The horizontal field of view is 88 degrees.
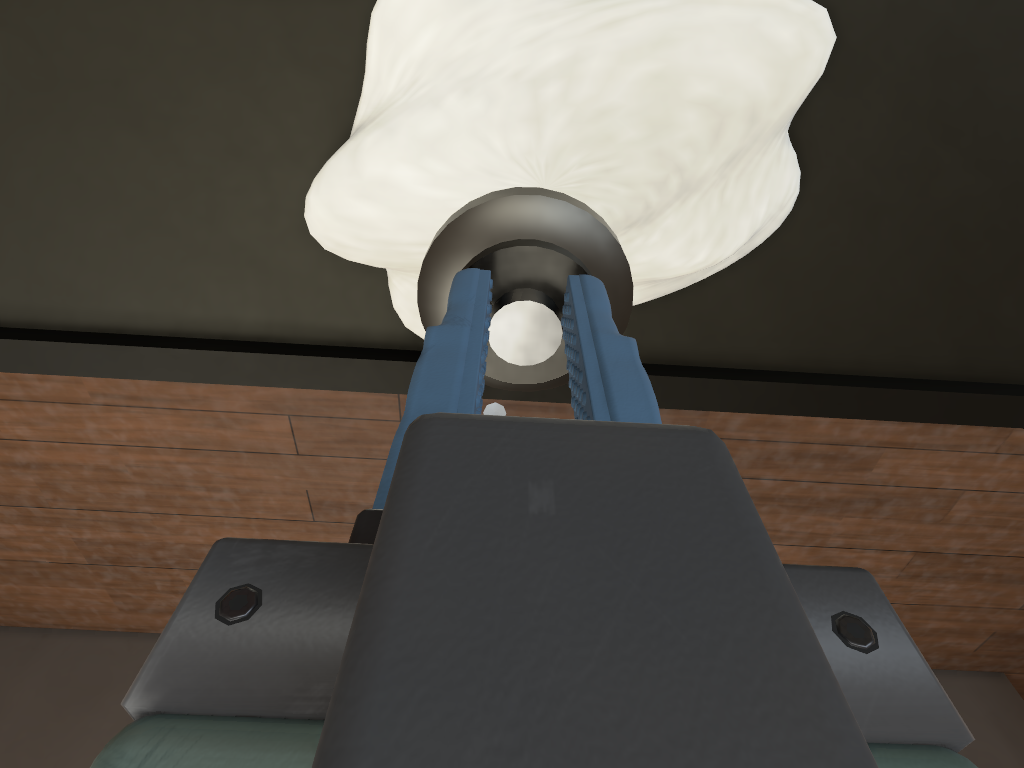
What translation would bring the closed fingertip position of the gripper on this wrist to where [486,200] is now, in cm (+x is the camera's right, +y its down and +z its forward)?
(-1.3, -3.0, 0.1)

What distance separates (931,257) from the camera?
1.146 ft

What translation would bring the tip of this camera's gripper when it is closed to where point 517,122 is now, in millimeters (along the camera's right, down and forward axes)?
(-2, -107, 105)

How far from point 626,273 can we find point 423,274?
69mm

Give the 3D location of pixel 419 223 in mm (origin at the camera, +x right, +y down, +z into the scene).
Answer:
(-52, -90, 297)

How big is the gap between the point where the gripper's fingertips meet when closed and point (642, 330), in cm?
23.7

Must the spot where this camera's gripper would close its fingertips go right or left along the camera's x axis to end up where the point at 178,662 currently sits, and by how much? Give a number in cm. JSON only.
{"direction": "left", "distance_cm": 3.8}

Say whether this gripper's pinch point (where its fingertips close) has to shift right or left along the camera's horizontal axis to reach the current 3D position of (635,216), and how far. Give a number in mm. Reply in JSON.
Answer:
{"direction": "right", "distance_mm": 65}

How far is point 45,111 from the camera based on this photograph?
308mm

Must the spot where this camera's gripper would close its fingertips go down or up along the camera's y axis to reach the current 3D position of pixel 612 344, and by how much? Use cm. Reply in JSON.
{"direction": "down", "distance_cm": 1.8}

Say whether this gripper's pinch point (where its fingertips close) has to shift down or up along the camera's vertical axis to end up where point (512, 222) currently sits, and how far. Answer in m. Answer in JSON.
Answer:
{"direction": "up", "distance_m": 0.023}

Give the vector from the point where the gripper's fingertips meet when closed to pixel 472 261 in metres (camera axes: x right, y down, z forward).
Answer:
(-0.017, -0.011, 0.001)

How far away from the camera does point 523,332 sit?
0.554 feet

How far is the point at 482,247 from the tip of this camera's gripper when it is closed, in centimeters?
2.2

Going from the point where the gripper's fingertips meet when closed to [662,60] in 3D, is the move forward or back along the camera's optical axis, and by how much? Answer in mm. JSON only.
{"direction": "forward", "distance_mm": 92}

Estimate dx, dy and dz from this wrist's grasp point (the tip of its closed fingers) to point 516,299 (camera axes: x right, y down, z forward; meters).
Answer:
(-0.004, 0.001, -0.003)

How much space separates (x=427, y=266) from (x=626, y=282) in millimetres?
67

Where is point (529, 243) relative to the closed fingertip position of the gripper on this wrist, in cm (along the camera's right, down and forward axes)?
(0.1, -1.6, -0.3)

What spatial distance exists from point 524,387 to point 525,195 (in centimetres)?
7.1

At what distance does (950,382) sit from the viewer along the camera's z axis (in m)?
0.403
